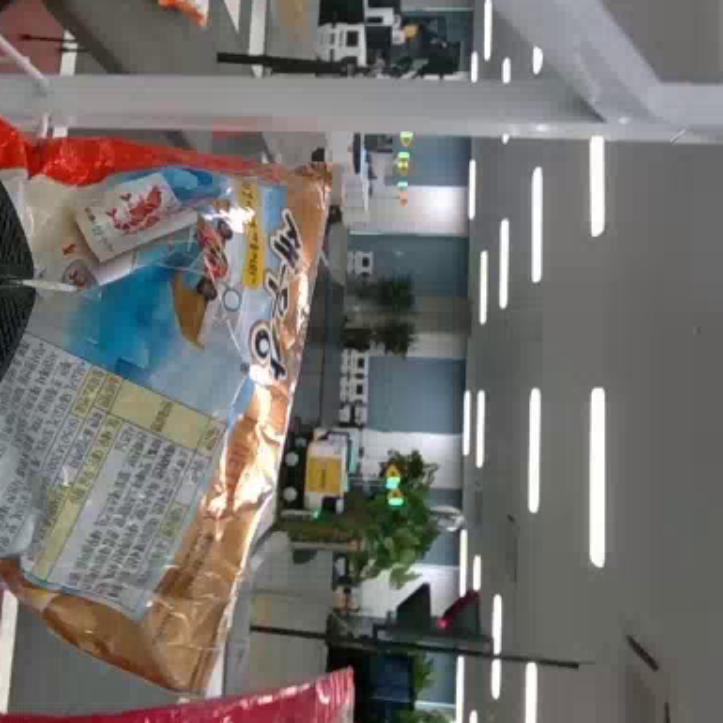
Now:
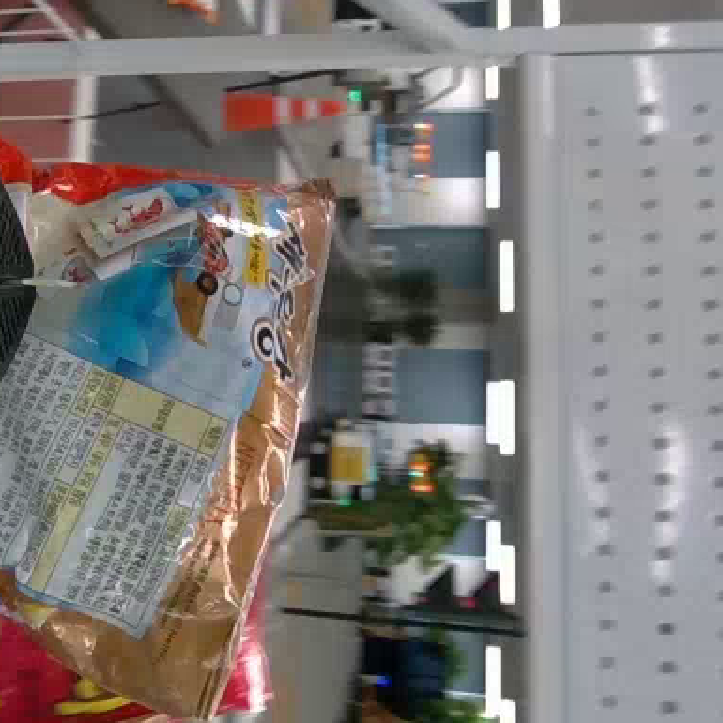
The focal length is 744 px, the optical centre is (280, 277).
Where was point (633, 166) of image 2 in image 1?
out of view
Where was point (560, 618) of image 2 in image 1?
out of view
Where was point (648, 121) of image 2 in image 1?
out of view
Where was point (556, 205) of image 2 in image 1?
out of view
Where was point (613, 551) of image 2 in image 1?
out of view
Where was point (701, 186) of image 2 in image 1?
out of view
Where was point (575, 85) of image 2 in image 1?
out of view
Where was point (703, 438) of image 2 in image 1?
out of view
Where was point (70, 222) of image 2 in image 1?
moved
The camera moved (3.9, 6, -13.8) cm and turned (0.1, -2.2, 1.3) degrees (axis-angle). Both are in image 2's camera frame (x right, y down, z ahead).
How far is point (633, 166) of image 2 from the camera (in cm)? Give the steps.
In image 1: out of view, so can't triangulate
Depth ≈ 35.6 cm
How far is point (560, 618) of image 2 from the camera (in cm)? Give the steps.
In image 1: out of view, so can't triangulate
Depth ≈ 32.6 cm
